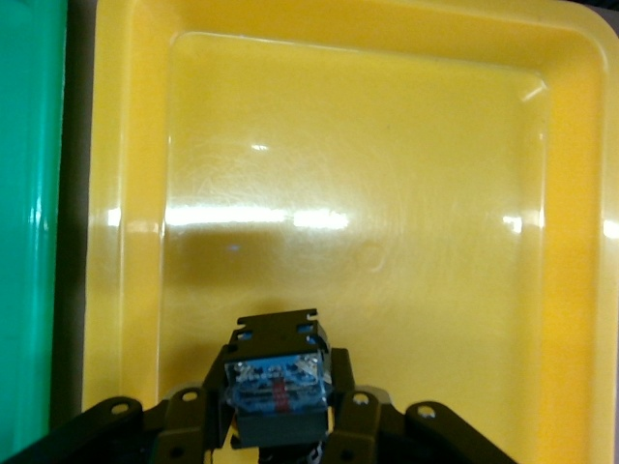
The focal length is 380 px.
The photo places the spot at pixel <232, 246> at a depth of 189 millimetres.
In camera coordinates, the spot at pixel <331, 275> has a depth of 199 millimetres.
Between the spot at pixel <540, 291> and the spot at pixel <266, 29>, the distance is 214 millimetres.
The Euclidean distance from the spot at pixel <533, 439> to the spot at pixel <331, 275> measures 160 millimetres.
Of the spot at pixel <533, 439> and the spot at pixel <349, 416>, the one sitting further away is the spot at pixel <533, 439>.
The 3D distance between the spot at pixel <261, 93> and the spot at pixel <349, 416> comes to 156 millimetres.
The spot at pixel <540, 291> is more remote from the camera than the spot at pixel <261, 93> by 30 millimetres.
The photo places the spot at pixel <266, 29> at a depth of 188 millimetres.
